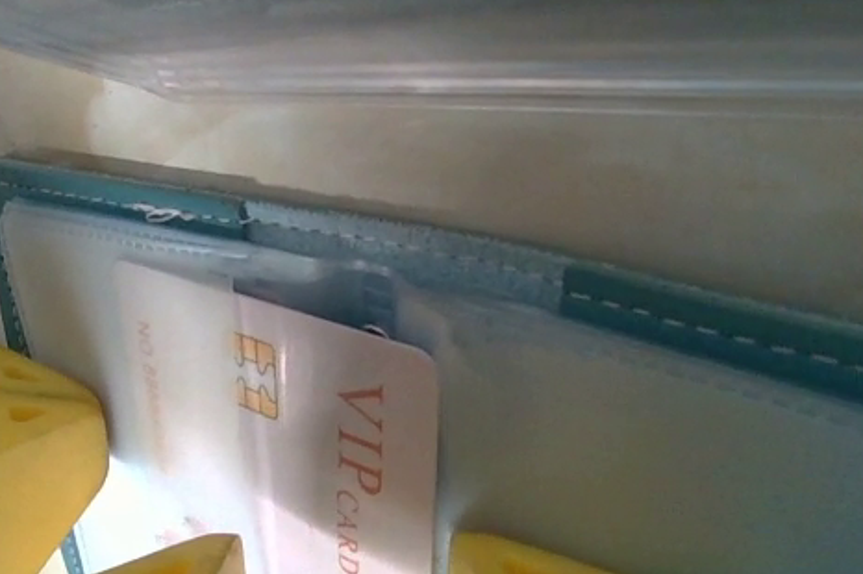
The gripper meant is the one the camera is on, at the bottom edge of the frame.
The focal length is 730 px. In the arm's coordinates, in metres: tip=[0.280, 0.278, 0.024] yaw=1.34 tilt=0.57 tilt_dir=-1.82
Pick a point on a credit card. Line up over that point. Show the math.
Credit card: at (308, 399)
Spot straight below the gripper: (374, 536)
Error right in the image ≈ -0.011 m
Error up in the image ≈ 0.019 m
Image right, in the arm's axes = (cos(yaw), sin(yaw)) = (cos(1.34), sin(1.34)) = (0.229, 0.973)
Image up, in the arm's axes = (-sin(yaw), cos(yaw)) = (-0.973, 0.229)
Move = error right * image right + error up * image up = -0.011 * (0.229, 0.973) + 0.019 * (-0.973, 0.229) = (-0.021, -0.006) m
Target = tip + move = (0.280, 0.278) + (-0.021, -0.006) = (0.259, 0.272) m
Length of the move = sqrt((-0.021)^2 + (-0.006)^2) = 0.022 m
Lined up before the move (within 0.02 m)? 0.022 >= 0.02, so no
